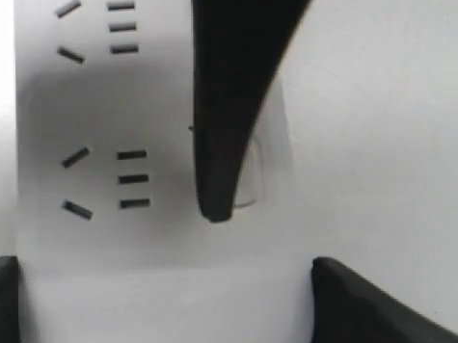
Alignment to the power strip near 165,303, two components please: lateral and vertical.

0.0 in to the left / 0.4 in up

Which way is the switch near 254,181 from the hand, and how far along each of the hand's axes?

0.8 in to the right / 1.3 in up / 0.2 in forward

